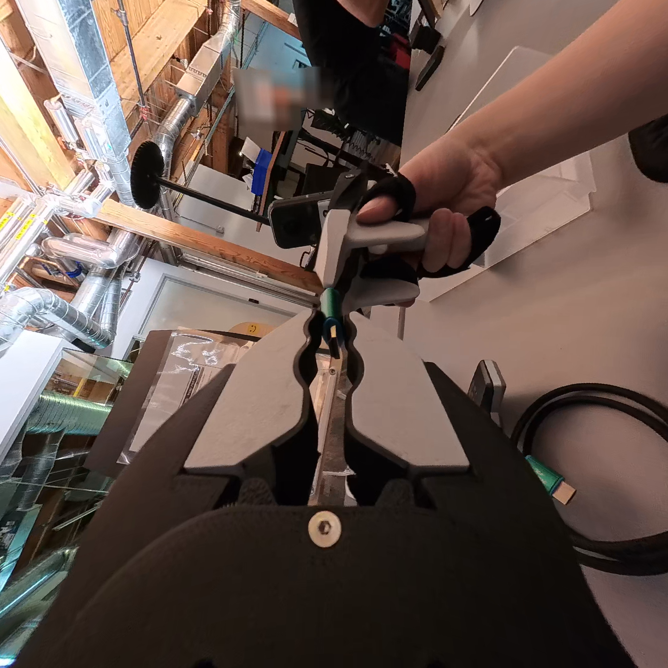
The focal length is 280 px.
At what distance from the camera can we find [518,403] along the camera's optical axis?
0.308 m

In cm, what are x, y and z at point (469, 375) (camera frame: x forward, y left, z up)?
(38.6, -18.7, -5.7)

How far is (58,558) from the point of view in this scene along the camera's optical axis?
4.101 metres

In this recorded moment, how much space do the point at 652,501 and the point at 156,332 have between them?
761 mm

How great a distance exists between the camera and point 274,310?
175.46 inches

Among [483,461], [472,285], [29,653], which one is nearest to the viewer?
[29,653]

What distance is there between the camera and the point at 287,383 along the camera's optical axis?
86 mm

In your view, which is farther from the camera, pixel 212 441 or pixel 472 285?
pixel 472 285

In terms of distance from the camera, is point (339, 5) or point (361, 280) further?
point (339, 5)

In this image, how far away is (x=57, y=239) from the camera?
105.50 inches

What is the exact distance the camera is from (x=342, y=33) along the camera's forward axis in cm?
105.4

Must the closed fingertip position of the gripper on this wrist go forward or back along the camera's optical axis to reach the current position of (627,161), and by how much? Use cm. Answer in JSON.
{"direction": "forward", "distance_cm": 13.3}

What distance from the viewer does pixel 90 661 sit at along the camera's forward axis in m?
0.037

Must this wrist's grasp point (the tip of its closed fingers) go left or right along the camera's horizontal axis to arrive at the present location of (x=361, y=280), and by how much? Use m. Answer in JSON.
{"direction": "right", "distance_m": 0.020}

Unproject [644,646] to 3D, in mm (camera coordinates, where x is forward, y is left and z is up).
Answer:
(181, -201, -202)

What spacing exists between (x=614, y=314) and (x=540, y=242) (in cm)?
13.3

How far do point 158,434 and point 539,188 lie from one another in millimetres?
363

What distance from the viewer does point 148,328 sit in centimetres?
375.5

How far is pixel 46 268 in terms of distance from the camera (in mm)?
2898

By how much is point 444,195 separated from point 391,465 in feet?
0.670

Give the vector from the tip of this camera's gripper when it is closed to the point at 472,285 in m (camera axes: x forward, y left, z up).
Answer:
(0.292, -0.216, 0.067)

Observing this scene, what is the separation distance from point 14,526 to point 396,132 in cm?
495.7

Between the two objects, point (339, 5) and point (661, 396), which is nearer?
point (661, 396)

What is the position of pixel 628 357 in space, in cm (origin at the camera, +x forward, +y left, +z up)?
(23.2, -24.4, -2.0)

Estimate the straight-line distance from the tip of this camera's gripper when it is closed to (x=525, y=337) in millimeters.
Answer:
287

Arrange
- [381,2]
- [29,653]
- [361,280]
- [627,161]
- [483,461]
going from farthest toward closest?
[381,2], [627,161], [361,280], [483,461], [29,653]

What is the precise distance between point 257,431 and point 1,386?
123.72 inches
